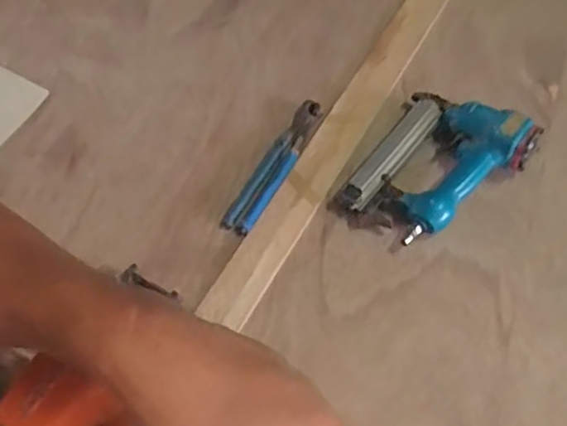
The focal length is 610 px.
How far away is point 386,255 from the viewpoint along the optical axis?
72.9 cm

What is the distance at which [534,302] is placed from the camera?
0.678m

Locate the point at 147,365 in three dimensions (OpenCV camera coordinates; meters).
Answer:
(-0.057, 0.064, 0.255)

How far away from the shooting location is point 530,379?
2.077ft

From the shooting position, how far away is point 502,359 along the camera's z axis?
642 millimetres

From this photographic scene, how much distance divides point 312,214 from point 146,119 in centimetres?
27.4

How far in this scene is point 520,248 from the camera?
721 millimetres

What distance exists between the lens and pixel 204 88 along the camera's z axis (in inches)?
33.85

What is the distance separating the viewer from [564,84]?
2.785ft

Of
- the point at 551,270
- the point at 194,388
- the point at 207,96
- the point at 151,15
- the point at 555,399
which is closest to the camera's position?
the point at 194,388

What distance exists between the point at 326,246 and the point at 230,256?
0.386ft

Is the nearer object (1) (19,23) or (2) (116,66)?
(2) (116,66)

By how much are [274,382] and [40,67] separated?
0.814 m

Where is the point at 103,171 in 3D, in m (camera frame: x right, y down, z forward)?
(-0.245, -0.057, 0.828)

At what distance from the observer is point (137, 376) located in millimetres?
254

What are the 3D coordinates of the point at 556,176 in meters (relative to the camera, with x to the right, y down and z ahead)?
(0.347, -0.047, 0.773)

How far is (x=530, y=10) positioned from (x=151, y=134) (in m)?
0.594

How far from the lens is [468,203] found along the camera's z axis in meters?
0.758

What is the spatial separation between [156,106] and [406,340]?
1.517 feet

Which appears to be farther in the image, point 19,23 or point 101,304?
point 19,23

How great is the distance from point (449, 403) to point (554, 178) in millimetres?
331

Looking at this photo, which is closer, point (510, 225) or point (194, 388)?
point (194, 388)

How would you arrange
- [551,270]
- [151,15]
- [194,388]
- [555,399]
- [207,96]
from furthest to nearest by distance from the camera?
[151,15] → [207,96] → [551,270] → [555,399] → [194,388]
